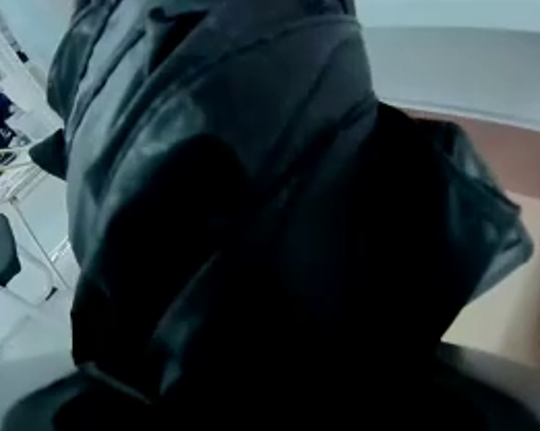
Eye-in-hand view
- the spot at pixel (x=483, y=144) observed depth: 23.4 cm
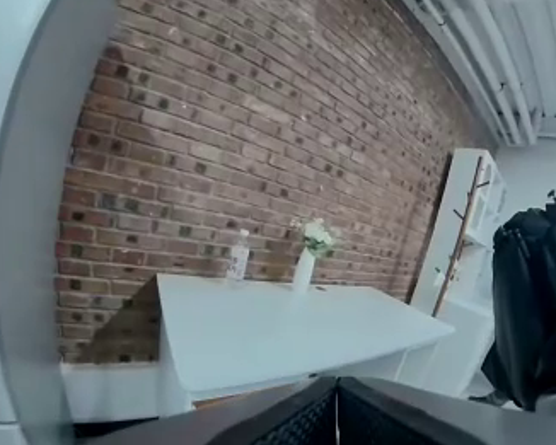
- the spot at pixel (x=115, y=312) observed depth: 84.4 cm
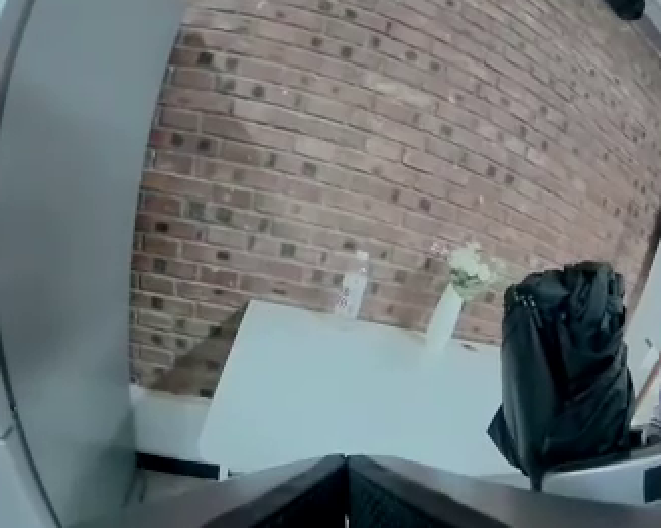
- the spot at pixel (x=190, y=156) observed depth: 76.3 cm
